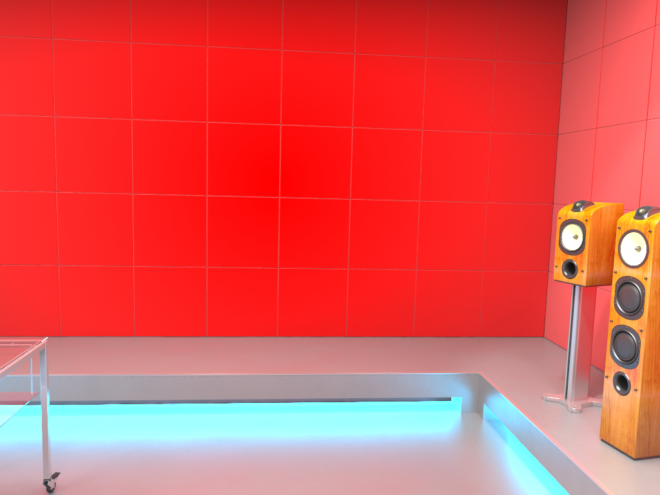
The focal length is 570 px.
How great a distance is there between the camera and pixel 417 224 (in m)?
4.11

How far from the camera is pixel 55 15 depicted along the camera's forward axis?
3728 millimetres

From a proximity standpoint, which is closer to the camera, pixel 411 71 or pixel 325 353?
pixel 325 353

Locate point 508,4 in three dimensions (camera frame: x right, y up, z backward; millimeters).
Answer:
(1249, 1700, -3993)

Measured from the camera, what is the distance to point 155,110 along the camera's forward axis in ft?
12.6

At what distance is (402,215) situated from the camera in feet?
13.4

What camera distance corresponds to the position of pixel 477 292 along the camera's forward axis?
13.8ft

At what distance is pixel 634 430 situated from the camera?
7.75 ft

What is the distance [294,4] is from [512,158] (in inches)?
73.4

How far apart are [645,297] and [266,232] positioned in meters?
2.44

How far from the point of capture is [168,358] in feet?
11.7

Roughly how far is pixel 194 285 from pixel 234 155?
95 centimetres

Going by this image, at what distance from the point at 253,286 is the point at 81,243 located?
3.95ft

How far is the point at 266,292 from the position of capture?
4065 mm

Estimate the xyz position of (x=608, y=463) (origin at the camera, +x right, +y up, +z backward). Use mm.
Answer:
(1141, -885, -2345)

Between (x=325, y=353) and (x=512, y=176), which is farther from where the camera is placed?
(x=512, y=176)

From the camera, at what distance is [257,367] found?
135 inches

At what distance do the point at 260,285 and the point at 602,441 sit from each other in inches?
92.9

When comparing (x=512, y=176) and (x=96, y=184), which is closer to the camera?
(x=96, y=184)

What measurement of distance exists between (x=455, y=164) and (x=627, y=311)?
6.32 ft

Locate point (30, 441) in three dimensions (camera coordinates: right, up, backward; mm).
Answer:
(-1540, -996, -2940)
